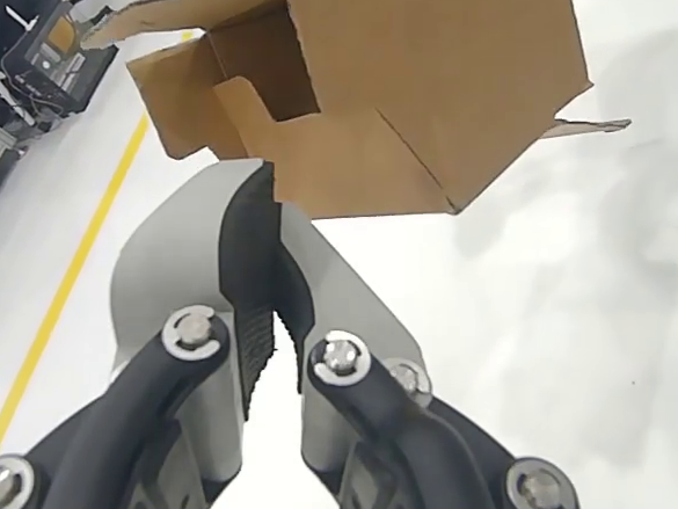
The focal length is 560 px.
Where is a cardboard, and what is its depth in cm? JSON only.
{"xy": [393, 71], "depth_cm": 15.4}
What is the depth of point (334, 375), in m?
0.082
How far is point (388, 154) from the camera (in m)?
0.165
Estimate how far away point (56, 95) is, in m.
2.783
